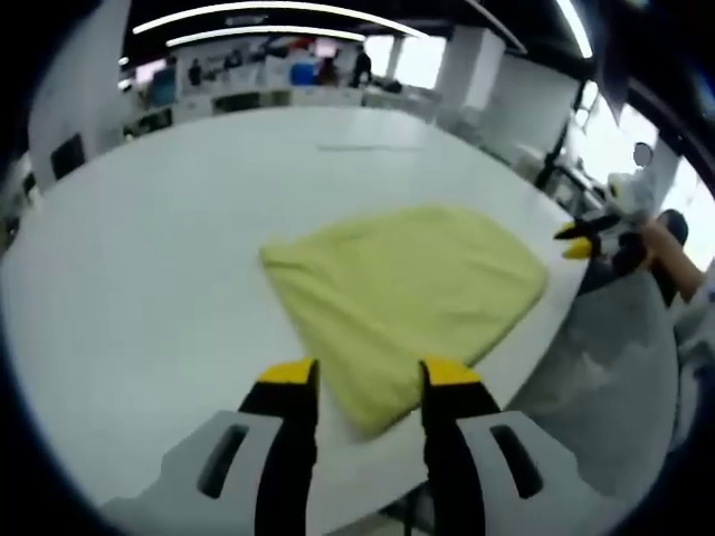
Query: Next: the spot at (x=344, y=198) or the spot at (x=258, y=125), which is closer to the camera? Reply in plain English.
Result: The spot at (x=344, y=198) is nearer.
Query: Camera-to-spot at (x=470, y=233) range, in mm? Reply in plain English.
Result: That's 356 mm.
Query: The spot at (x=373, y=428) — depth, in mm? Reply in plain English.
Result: 144 mm, roughly.
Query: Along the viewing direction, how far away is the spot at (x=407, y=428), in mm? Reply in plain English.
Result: Roughly 148 mm.
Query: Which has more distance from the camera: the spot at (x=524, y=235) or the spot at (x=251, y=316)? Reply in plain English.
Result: It would be the spot at (x=524, y=235).
